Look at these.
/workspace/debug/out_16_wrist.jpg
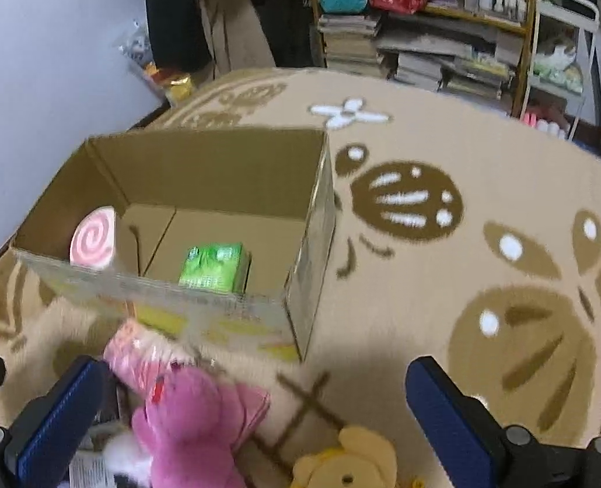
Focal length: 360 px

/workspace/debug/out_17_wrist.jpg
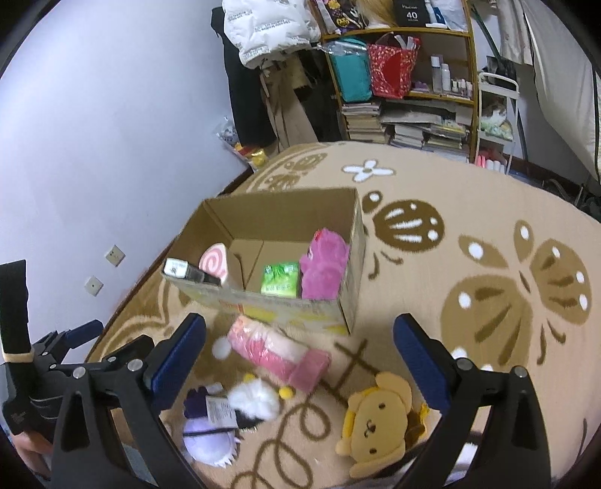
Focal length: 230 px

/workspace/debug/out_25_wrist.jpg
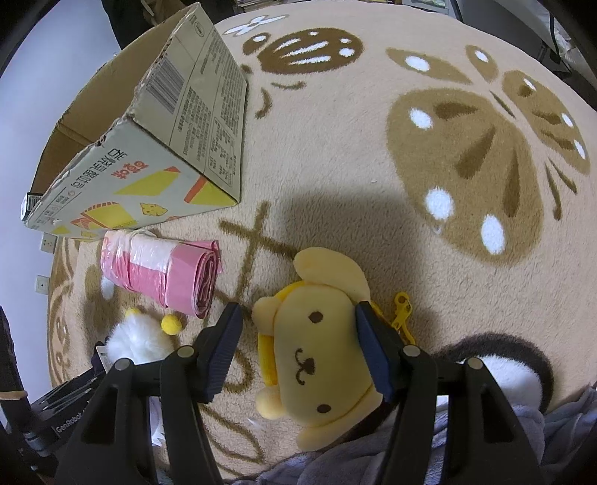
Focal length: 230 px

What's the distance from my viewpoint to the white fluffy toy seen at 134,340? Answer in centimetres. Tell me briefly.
Close to 12.6 cm.
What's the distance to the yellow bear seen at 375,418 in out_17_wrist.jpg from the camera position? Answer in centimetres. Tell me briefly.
Roughly 16.6 cm from the viewpoint.
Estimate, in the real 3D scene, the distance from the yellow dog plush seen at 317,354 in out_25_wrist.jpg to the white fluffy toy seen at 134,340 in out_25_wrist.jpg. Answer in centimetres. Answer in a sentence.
They're about 13.3 cm apart.
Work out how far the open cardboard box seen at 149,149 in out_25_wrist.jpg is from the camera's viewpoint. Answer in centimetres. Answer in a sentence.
It's 8.2 cm away.
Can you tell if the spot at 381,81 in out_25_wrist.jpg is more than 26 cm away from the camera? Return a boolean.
False
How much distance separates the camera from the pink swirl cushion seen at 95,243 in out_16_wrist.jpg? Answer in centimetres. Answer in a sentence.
That's 28.9 cm.
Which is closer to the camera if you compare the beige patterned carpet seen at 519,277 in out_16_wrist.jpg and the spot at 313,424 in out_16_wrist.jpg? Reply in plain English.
The spot at 313,424 in out_16_wrist.jpg, by the look of it.
